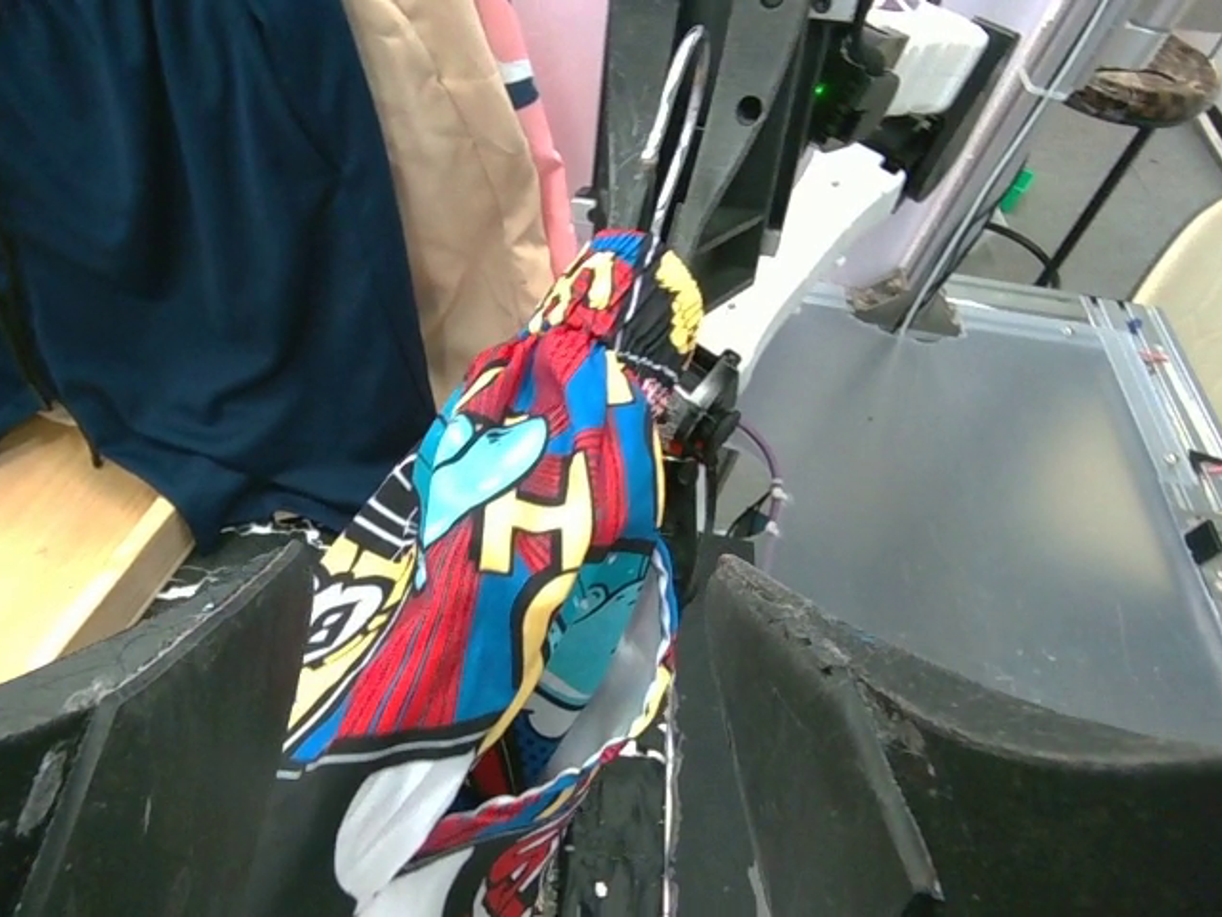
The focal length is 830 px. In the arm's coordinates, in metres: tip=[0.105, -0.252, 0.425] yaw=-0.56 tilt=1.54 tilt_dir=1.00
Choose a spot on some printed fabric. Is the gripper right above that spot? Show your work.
Printed fabric: pixel (491, 619)
Spot straight below the gripper: (484, 660)
Error right in the picture ≈ 0.001 m
Error up in the picture ≈ 0.008 m
Picture right, in the arm's axes = (cos(yaw), sin(yaw)) = (cos(-0.56), sin(-0.56)) = (0.847, -0.531)
Picture up, in the arm's axes = (-sin(yaw), cos(yaw)) = (0.531, 0.847)
Move = error right × picture right + error up × picture up = 0.001 × (0.847, -0.531) + 0.008 × (0.531, 0.847) = (0.005, 0.006) m
Target = tip + move = (0.105, -0.252) + (0.005, 0.006) = (0.110, -0.246) m
Distance to move = √(0.005² + 0.006²) = 0.008 m
Lined up (within 0.02 m)? 0.008 < 0.02, so yes
